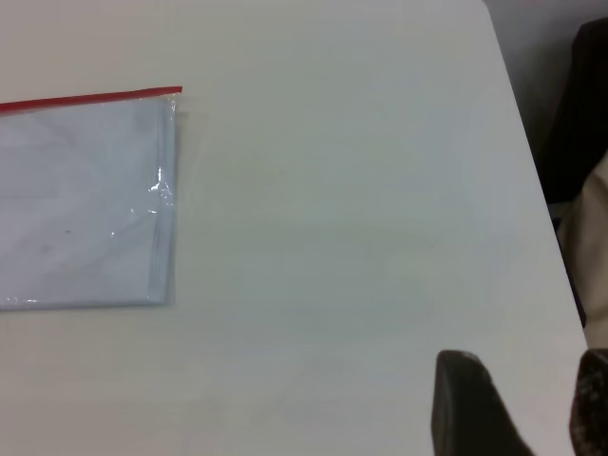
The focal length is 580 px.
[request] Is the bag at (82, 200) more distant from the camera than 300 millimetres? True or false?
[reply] true
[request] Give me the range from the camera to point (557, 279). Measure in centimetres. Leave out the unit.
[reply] 53
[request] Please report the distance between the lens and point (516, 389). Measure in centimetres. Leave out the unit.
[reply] 47
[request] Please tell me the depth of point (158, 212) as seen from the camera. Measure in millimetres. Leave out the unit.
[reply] 556
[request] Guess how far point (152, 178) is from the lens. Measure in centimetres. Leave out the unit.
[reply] 57
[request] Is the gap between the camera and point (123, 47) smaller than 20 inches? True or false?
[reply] false
